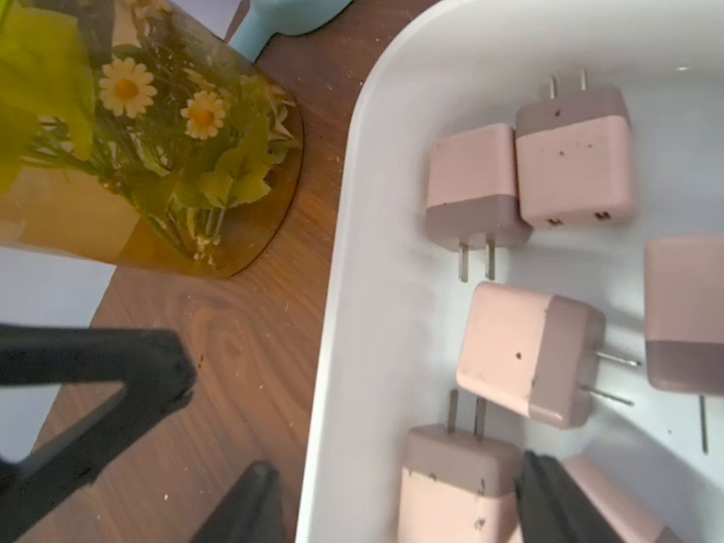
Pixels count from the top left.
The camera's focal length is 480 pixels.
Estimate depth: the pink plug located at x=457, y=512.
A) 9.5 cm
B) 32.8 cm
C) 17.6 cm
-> C)
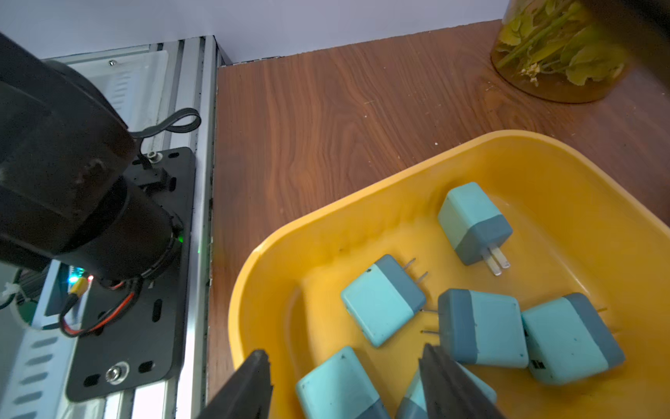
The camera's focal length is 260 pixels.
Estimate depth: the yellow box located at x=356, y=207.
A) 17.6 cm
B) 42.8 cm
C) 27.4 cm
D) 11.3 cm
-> A)
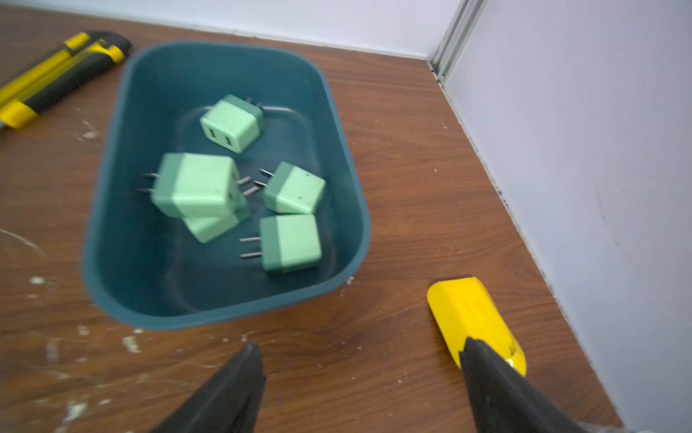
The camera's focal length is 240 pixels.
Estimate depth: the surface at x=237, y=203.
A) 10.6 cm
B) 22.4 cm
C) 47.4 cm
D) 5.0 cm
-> B)
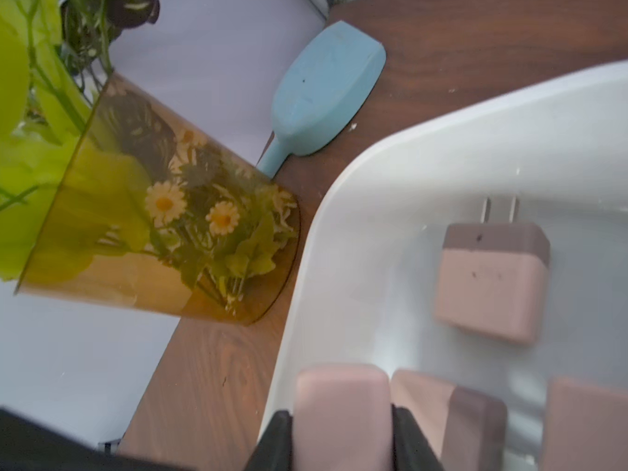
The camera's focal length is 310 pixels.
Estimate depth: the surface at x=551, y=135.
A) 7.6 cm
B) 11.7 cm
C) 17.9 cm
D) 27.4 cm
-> B)
